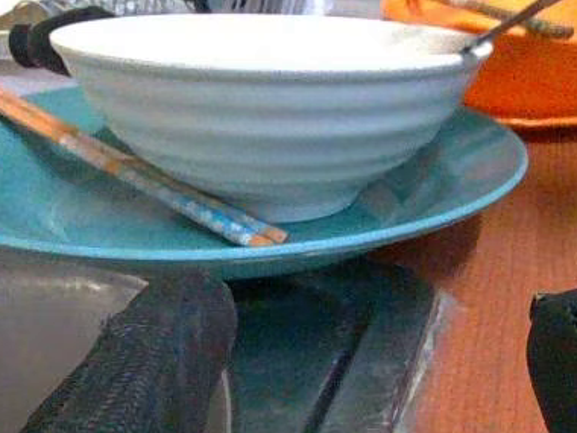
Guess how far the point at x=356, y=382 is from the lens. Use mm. 163 mm.
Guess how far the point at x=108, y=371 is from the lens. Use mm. 69 mm.
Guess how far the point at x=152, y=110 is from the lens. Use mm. 191 mm.
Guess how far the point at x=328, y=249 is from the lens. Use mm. 156 mm.
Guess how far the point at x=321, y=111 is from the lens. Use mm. 176 mm.
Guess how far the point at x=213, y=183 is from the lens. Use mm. 213 mm.
